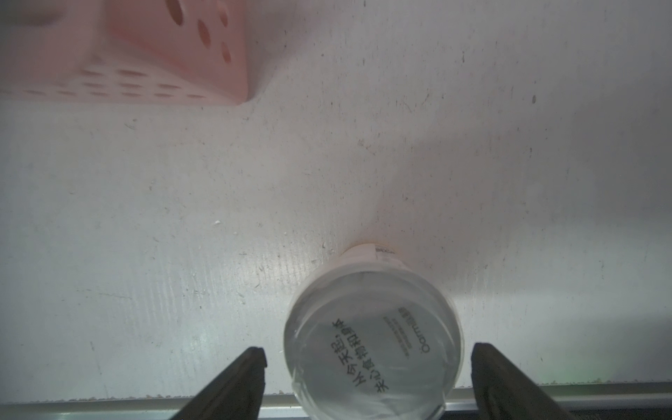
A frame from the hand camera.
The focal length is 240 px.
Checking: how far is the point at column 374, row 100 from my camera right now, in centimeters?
From where the picture was taken, the point at column 374, row 100 is about 13.1 centimeters away.

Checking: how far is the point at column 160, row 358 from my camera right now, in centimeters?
From where the picture was taken, the point at column 160, row 358 is about 16.2 centimeters away.

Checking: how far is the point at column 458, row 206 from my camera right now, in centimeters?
From where the picture was taken, the point at column 458, row 206 is about 14.1 centimeters away.

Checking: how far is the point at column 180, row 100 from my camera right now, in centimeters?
From where the picture was taken, the point at column 180, row 100 is about 11.9 centimeters away.

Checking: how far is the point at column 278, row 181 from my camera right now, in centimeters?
From where the picture was taken, the point at column 278, row 181 is about 13.9 centimeters away.

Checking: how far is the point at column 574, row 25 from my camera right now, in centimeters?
From where the picture was taken, the point at column 574, row 25 is about 12.4 centimeters away.

